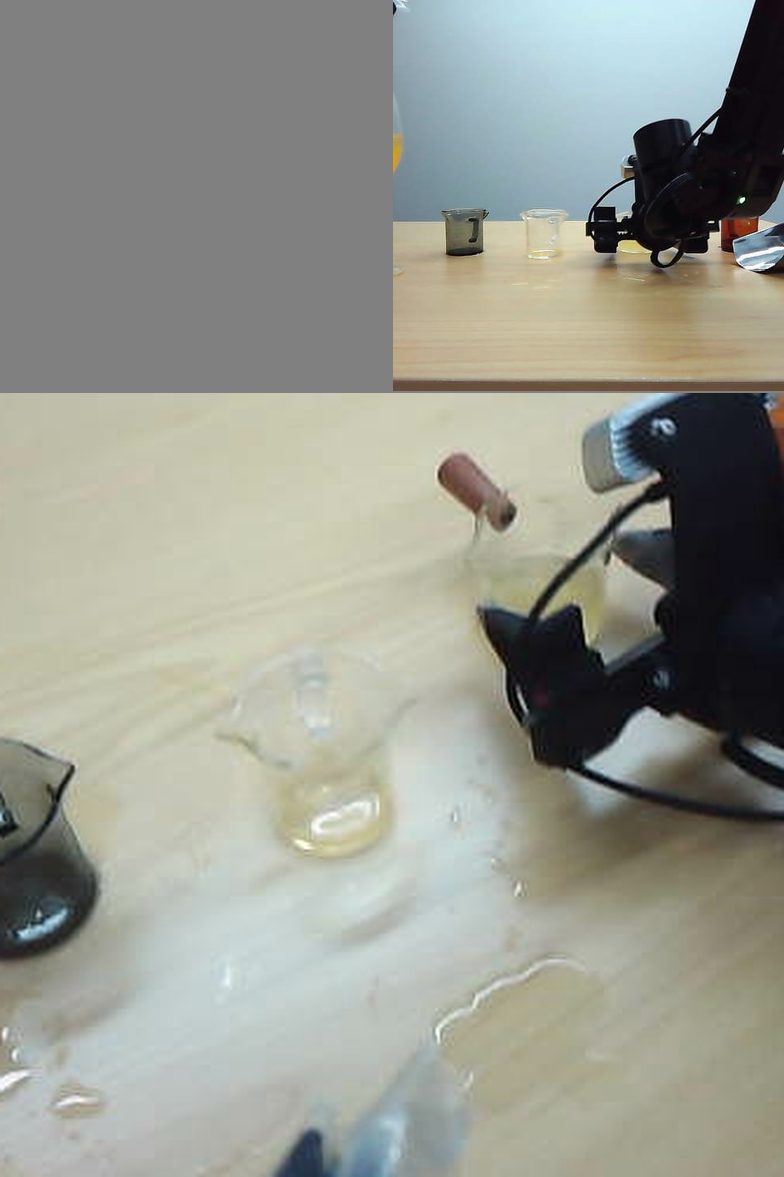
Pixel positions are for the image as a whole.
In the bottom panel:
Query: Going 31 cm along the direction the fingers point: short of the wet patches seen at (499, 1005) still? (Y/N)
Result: N
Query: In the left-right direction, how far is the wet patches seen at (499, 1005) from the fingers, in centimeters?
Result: right by 2.9 cm
